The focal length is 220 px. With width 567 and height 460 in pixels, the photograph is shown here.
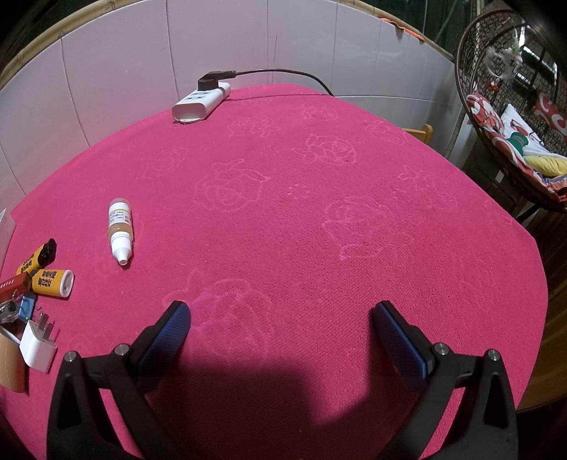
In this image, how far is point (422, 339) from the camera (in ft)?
0.230

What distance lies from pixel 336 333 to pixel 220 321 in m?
0.062

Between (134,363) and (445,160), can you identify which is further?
(445,160)

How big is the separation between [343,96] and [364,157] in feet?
1.573

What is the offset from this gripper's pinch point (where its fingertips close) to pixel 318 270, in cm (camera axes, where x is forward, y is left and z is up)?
(-0.1, -2.1, 1.8)

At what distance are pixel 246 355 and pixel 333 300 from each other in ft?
0.184

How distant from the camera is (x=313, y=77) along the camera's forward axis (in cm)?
29.5

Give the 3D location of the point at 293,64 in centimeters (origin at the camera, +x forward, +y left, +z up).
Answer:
(38.0, -2.8, 39.8)

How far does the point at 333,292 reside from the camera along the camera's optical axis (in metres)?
0.119

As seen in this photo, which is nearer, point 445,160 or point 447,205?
point 447,205

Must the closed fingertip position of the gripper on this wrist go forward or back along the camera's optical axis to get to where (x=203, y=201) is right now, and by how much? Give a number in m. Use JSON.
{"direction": "forward", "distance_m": 0.034}

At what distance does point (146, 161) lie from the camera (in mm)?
204

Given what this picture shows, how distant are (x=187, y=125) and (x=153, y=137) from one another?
5.1 cm

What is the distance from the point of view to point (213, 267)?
129 millimetres

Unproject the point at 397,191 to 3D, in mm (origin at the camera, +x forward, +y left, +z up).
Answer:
(171, -103, 42)

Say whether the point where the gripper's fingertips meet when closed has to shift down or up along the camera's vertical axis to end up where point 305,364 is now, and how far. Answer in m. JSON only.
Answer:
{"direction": "down", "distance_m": 0.027}

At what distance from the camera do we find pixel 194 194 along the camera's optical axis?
168 millimetres

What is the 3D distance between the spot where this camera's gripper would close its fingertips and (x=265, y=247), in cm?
3.4

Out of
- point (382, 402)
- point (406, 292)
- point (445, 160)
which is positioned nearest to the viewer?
point (382, 402)

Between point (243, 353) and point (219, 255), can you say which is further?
point (219, 255)

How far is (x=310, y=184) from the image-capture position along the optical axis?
0.570ft

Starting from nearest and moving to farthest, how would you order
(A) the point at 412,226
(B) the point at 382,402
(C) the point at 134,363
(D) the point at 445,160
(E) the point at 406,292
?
1. (C) the point at 134,363
2. (B) the point at 382,402
3. (E) the point at 406,292
4. (A) the point at 412,226
5. (D) the point at 445,160

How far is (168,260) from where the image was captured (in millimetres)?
131

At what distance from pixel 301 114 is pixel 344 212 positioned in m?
0.188

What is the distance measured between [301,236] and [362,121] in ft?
0.730

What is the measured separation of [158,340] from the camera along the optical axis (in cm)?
7.5

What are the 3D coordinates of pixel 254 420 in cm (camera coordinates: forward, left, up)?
(7.8, 1.3, -8.8)
